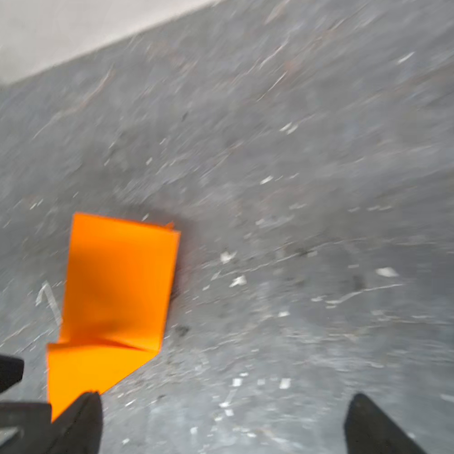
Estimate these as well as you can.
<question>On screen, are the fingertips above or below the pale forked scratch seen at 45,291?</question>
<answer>Below</answer>
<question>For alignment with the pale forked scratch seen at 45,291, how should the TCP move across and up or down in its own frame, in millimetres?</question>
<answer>Left: 209 millimetres, then down: 133 millimetres</answer>
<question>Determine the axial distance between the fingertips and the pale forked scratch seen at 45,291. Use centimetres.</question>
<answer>23.4 centimetres</answer>
